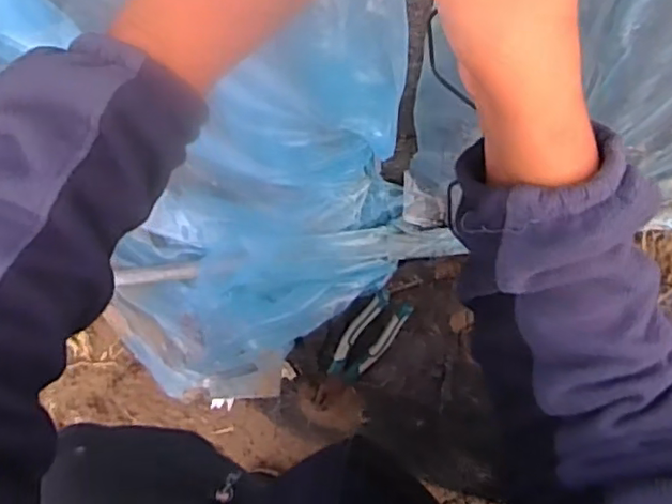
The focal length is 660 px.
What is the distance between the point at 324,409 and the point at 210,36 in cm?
65.4

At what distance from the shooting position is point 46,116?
0.340m

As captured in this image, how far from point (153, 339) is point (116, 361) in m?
0.325

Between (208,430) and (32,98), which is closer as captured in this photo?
(32,98)

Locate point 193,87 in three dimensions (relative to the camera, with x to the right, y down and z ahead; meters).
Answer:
(-0.081, -0.093, 0.371)

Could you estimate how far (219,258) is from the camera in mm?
815

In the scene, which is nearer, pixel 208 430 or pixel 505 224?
pixel 505 224

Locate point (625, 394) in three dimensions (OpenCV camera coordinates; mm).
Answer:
(151, 74, 347)

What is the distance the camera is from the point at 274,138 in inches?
27.72

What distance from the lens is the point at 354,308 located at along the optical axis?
34.01 inches

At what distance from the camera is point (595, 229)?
300 millimetres

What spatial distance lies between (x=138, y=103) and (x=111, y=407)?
2.955 ft

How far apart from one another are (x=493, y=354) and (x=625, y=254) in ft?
0.361

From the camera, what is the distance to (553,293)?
335mm

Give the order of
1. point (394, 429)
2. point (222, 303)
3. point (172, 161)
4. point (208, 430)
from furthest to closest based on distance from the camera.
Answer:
point (208, 430)
point (394, 429)
point (222, 303)
point (172, 161)

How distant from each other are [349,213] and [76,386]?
0.669 meters

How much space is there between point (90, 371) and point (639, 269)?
40.52 inches

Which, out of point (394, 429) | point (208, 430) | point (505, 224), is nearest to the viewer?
point (505, 224)

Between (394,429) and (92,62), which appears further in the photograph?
(394,429)

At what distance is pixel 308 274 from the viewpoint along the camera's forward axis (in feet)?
2.591

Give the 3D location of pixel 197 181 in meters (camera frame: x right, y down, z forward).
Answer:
(-0.181, -0.092, 0.858)

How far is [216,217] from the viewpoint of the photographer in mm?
836

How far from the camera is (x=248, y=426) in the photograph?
0.988 m
